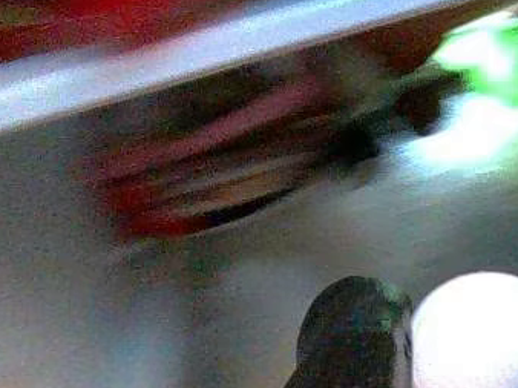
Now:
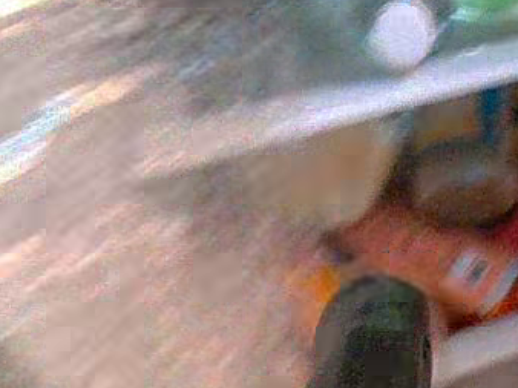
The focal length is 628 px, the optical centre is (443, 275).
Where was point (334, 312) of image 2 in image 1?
on the gripper
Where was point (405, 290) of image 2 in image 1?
on the gripper
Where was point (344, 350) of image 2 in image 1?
on the gripper
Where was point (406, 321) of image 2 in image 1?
on the gripper
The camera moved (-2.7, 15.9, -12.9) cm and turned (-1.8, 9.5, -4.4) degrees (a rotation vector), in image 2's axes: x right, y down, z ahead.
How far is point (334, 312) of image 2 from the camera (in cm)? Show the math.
Match in image 1: it moves with the camera, so can't triangulate
Estimated depth ≈ 8.9 cm
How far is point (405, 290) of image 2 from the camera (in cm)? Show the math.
Match in image 1: it moves with the camera, so can't triangulate
Estimated depth ≈ 9.6 cm
